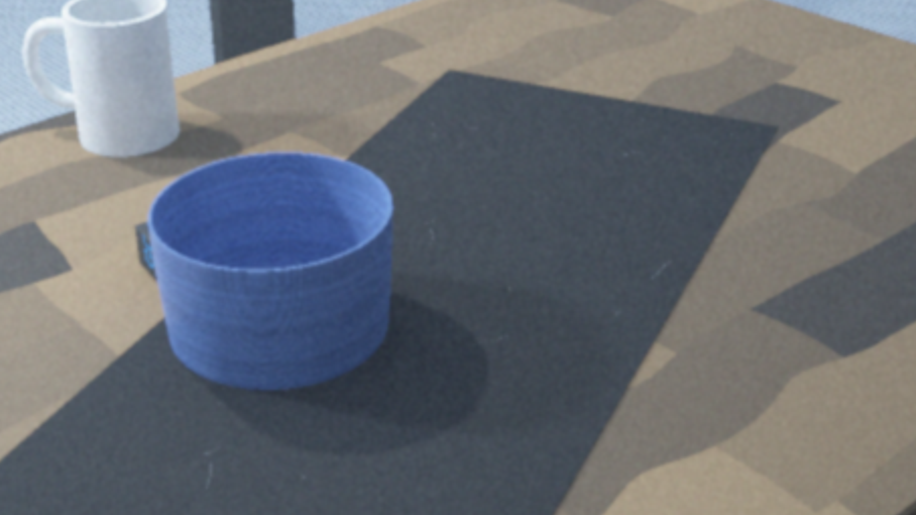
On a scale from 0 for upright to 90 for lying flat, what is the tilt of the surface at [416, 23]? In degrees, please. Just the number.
90

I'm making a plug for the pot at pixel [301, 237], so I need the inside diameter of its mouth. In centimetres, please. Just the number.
12

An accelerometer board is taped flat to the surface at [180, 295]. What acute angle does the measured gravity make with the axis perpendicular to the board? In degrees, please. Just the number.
87

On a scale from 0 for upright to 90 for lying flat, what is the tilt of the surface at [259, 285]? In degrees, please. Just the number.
1

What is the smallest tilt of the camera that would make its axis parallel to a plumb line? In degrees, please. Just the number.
59

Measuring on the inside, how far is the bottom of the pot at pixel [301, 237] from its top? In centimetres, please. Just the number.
7

